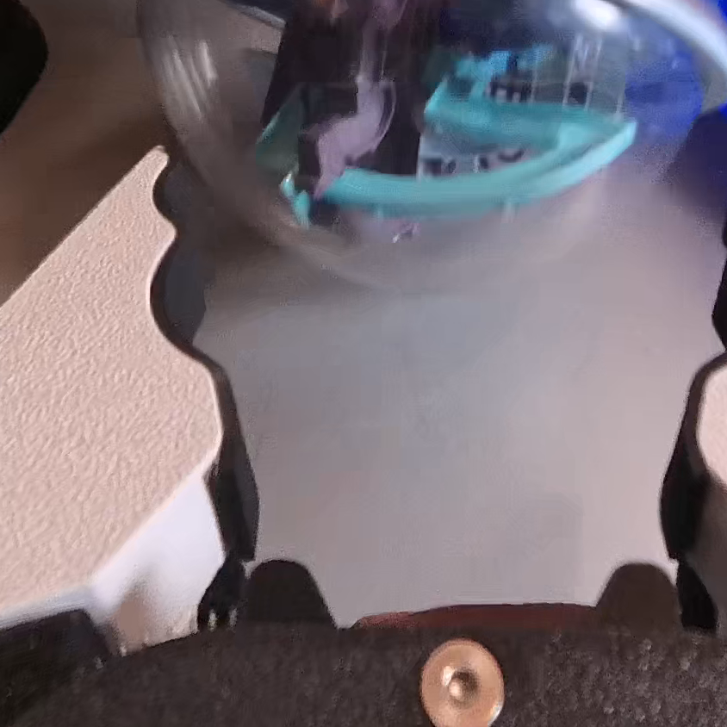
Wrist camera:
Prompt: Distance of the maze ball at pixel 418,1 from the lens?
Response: 112 mm

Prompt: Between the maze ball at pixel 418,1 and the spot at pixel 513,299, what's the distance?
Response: 136 mm

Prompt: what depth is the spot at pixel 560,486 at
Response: 203 mm

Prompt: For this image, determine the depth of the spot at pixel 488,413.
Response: 215 mm

